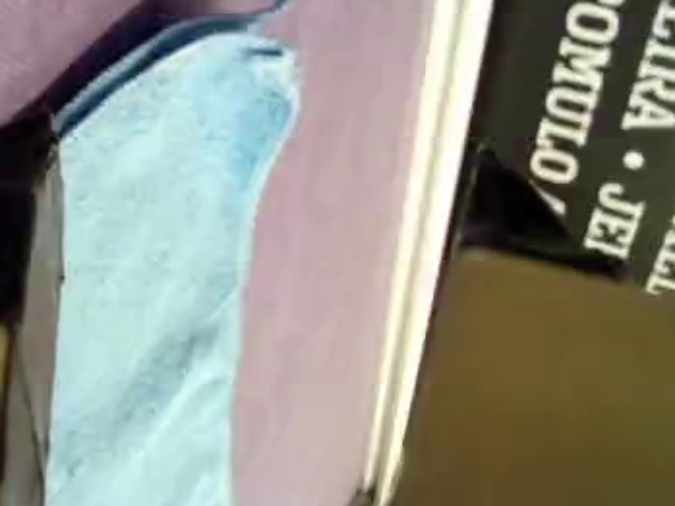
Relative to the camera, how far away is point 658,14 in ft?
1.821

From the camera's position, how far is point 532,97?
2.024ft

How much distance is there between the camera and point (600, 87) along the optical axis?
597mm

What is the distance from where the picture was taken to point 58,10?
0.571 ft

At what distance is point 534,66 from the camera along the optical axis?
60.2cm

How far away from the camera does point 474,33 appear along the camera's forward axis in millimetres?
552

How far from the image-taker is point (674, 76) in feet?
1.893

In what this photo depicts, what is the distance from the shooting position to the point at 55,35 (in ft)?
0.575

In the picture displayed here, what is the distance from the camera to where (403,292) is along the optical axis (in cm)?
67.1

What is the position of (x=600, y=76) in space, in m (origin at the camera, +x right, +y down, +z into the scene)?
(0.147, -0.100, 0.592)
